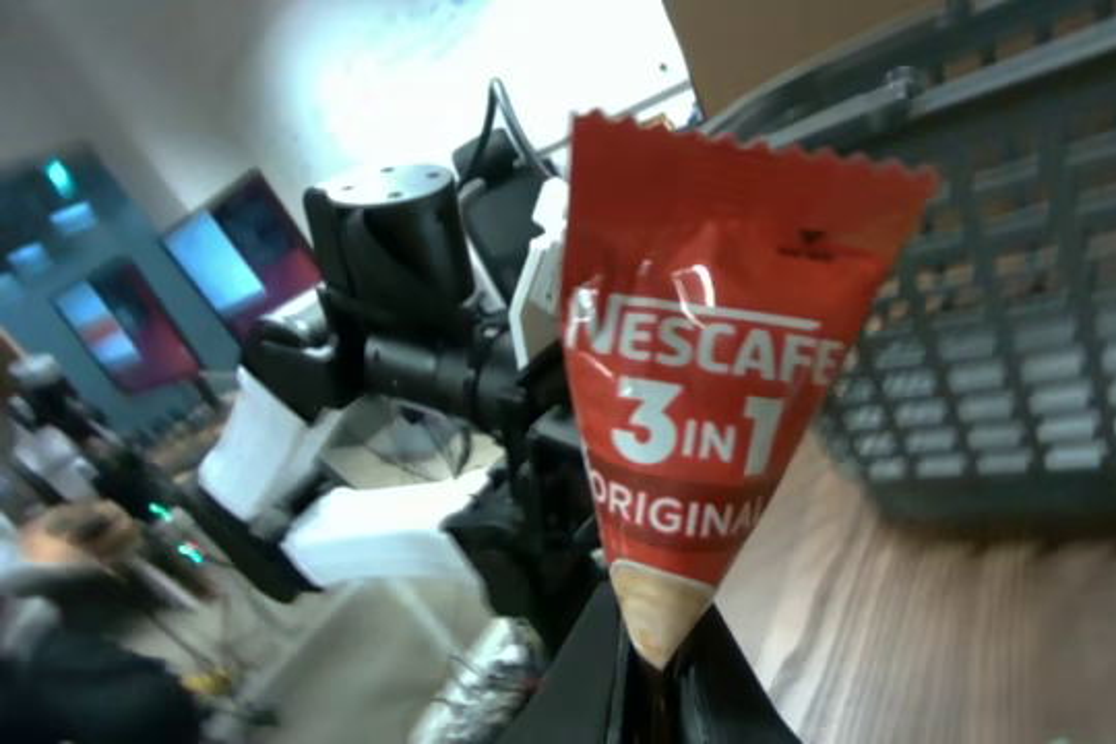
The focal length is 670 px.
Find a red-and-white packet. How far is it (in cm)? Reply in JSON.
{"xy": [736, 240], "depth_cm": 6.0}
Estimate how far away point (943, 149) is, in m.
0.29
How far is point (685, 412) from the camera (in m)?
0.06
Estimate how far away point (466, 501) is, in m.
0.41
